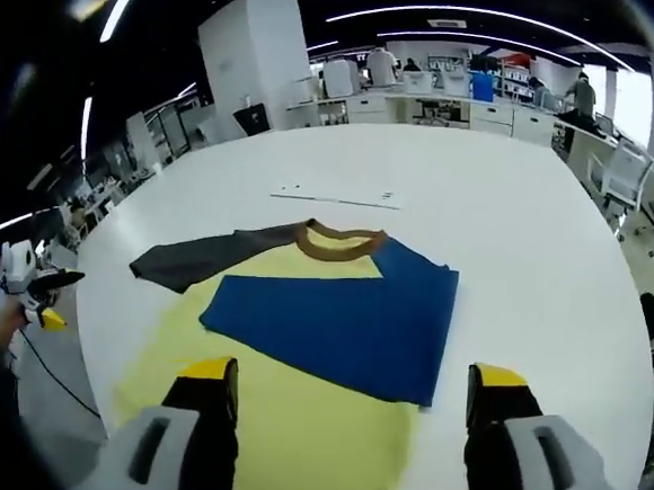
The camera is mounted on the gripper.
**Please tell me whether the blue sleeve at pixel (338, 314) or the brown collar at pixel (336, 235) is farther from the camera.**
brown collar

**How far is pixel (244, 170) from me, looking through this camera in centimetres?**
71.9

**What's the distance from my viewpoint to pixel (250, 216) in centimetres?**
45.9

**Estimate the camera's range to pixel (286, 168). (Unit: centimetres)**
63.1

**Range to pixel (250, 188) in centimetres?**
57.7

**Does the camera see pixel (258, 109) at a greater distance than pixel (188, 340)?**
Yep

